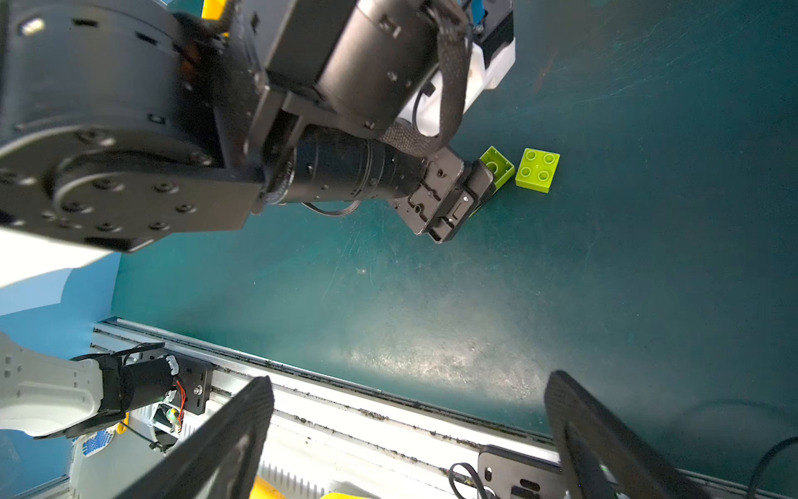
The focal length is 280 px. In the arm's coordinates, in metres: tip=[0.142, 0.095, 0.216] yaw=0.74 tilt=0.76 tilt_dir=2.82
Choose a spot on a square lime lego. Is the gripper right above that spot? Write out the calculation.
Square lime lego: pixel (538, 161)
Where the gripper would land: (489, 332)
Offset right in the picture: about 0.055 m
Offset up in the picture: about 0.153 m
Picture right, in the arm's axes = (cos(yaw), sin(yaw)) = (cos(0.74), sin(0.74)) = (0.738, 0.674)
Picture up, in the arm's axes = (-sin(yaw), cos(yaw)) = (-0.674, 0.738)
Move = offset right * picture right + offset up * picture up = 0.055 * (0.738, 0.674) + 0.153 * (-0.674, 0.738) = (-0.063, 0.150) m
Target = tip + move = (0.142, 0.095) + (-0.063, 0.150) = (0.079, 0.245) m
Distance to move = sqrt((-0.063)^2 + 0.150^2) = 0.163 m
Lined up (within 0.02 m)? 0.163 >= 0.02, so no
